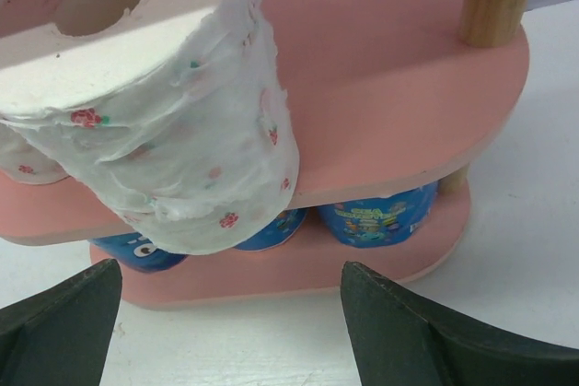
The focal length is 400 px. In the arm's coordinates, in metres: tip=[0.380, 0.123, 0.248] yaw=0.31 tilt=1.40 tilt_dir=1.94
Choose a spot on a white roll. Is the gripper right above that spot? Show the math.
White roll: pixel (147, 99)
Spot straight below the gripper: (316, 371)
Offset right in the image ≈ -0.008 m
Offset up in the image ≈ 0.034 m
Image right, in the arm's axes = (cos(yaw), sin(yaw)) = (cos(0.31), sin(0.31)) = (0.952, 0.305)
Image up, in the arm's axes = (-sin(yaw), cos(yaw)) = (-0.305, 0.952)
Move = offset right × image right + offset up × image up = -0.008 × (0.952, 0.305) + 0.034 × (-0.305, 0.952) = (-0.018, 0.030) m
Goal = tip + move = (0.380, 0.123) + (-0.018, 0.030) = (0.362, 0.153) m
Distance to move = √((-0.018)² + 0.030²) = 0.035 m
Lined up (within 0.02 m)? 0.035 ≥ 0.02, so no
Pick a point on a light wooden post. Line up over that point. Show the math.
Light wooden post: pixel (492, 17)
Spot straight below the gripper: (316, 371)
Offset right in the image ≈ 0.134 m
Offset up in the image ≈ 0.138 m
Image right, in the arm's axes = (cos(yaw), sin(yaw)) = (cos(0.31), sin(0.31)) = (0.952, 0.305)
Image up, in the arm's axes = (-sin(yaw), cos(yaw)) = (-0.305, 0.952)
Move = offset right × image right + offset up × image up = 0.134 × (0.952, 0.305) + 0.138 × (-0.305, 0.952) = (0.085, 0.172) m
Goal = tip + move = (0.380, 0.123) + (0.085, 0.172) = (0.465, 0.295) m
Distance to move = √(0.085² + 0.172²) = 0.192 m
Lined up to begin with (within 0.02 m)? 0.192 ≥ 0.02, so no
